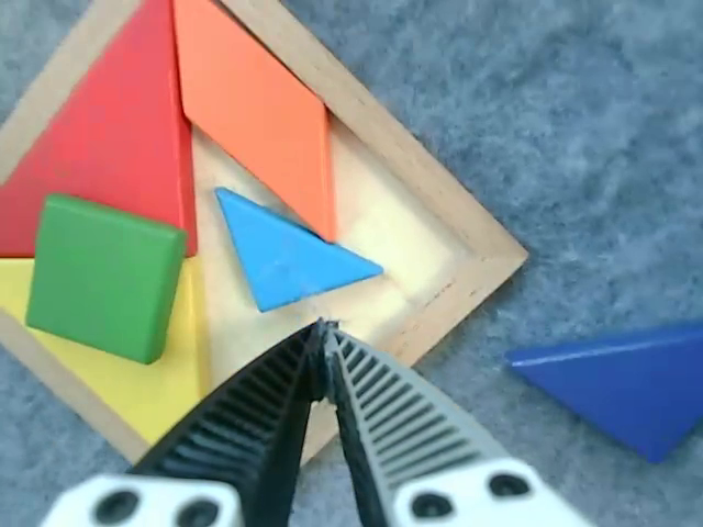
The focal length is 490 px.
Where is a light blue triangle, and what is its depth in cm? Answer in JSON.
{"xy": [285, 258], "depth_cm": 12.6}
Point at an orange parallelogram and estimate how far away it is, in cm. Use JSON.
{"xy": [258, 111], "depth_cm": 11.9}
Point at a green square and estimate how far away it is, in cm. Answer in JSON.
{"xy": [104, 275], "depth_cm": 12.2}
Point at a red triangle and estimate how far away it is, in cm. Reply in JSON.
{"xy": [111, 142], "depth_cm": 12.4}
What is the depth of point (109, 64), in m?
0.12
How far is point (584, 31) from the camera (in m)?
0.12
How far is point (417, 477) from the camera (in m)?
0.08
